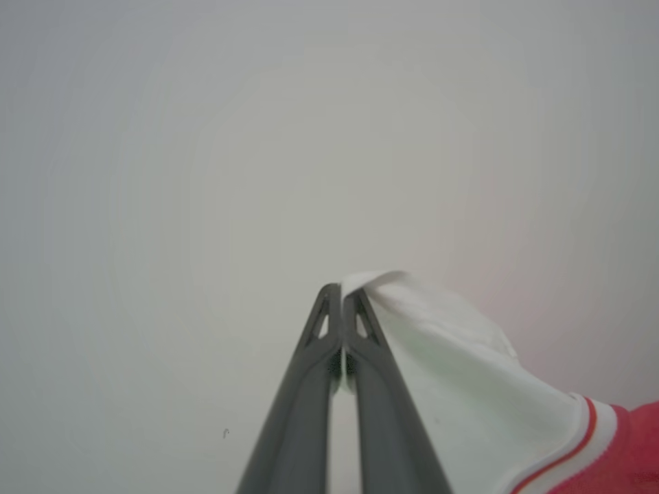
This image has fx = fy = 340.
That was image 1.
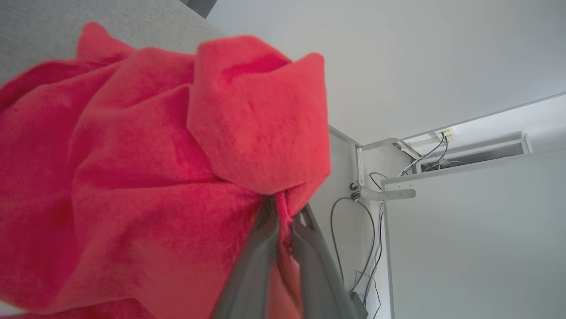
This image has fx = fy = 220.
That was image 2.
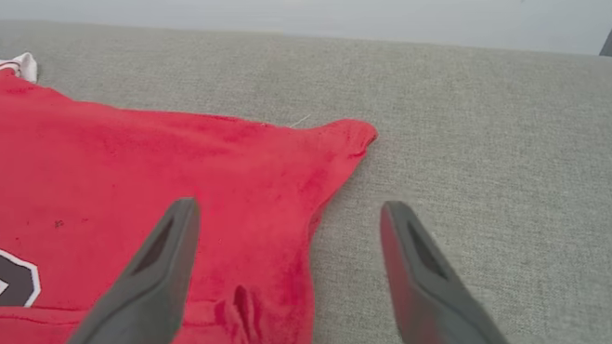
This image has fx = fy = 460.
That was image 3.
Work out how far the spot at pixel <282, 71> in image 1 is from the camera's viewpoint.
36.3 centimetres from the camera.
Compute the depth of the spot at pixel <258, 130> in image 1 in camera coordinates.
The spot at pixel <258, 130> in image 1 sits about 36.6 centimetres away.
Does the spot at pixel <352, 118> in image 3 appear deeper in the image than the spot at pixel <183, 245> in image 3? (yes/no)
yes
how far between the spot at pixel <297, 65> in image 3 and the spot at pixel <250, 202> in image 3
Somewhere around 14.3 centimetres.
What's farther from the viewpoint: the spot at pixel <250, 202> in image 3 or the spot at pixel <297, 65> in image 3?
It's the spot at pixel <297, 65> in image 3.
